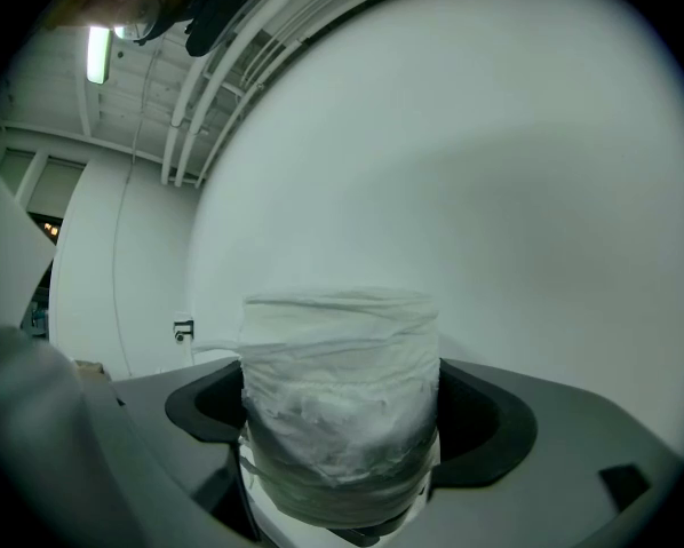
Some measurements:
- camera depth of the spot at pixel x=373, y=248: 15.6 cm
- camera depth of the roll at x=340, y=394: 5.6 cm
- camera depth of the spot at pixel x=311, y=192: 22.5 cm
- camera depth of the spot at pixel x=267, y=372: 6.2 cm
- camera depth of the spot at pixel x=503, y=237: 9.3 cm
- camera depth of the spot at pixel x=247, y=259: 32.6 cm
